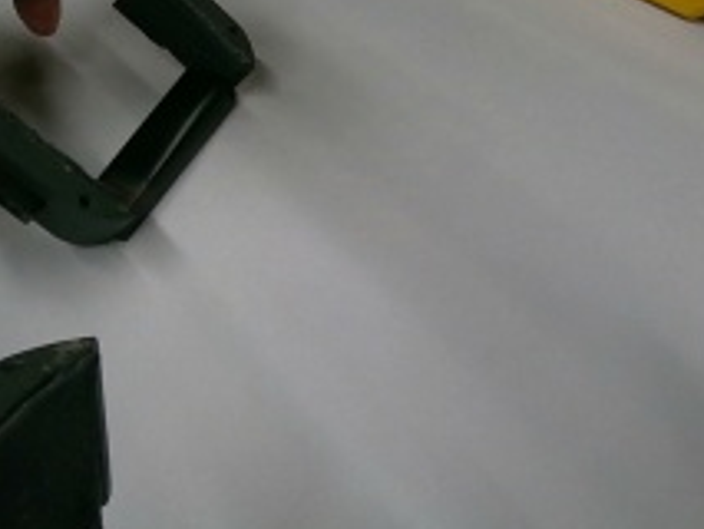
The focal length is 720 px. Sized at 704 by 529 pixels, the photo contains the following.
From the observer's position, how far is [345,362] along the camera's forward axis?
0.164 meters

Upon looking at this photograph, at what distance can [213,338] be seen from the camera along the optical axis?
17.2cm

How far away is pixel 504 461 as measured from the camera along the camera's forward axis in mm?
144

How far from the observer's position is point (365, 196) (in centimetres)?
19.5

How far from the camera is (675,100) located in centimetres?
20.6

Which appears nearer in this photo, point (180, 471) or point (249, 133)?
point (180, 471)

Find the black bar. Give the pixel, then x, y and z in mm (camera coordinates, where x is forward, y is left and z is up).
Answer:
(173, 143), at (206, 50, 34)

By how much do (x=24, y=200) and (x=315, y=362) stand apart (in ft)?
0.268

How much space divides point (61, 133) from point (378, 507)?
0.156m

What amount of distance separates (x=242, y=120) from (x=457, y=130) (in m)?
0.065

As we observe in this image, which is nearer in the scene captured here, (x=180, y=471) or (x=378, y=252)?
(x=180, y=471)

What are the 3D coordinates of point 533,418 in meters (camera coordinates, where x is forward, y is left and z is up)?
(0.149, -0.039, -0.033)

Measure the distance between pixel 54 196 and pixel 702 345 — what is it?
0.513ft

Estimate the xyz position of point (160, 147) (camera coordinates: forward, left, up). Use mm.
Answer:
(205, 53, 33)

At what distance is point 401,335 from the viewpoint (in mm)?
166

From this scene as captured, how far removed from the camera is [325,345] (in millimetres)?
167

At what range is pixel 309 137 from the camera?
0.700 feet

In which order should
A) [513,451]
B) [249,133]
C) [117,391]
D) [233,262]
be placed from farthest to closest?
1. [249,133]
2. [233,262]
3. [117,391]
4. [513,451]
